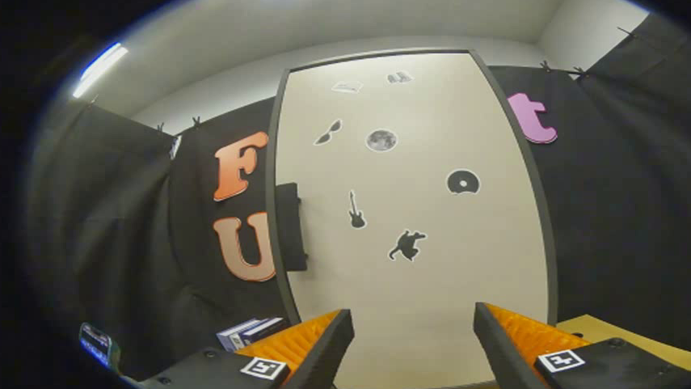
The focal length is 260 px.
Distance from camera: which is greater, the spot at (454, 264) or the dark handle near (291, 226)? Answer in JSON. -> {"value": "dark handle near (291, 226)"}
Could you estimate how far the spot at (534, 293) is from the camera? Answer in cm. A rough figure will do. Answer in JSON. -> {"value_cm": 28}
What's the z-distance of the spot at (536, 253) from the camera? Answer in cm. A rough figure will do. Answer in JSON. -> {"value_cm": 30}
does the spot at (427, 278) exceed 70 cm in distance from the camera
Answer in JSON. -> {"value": false}
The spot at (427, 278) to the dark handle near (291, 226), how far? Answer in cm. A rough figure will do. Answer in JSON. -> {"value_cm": 21}
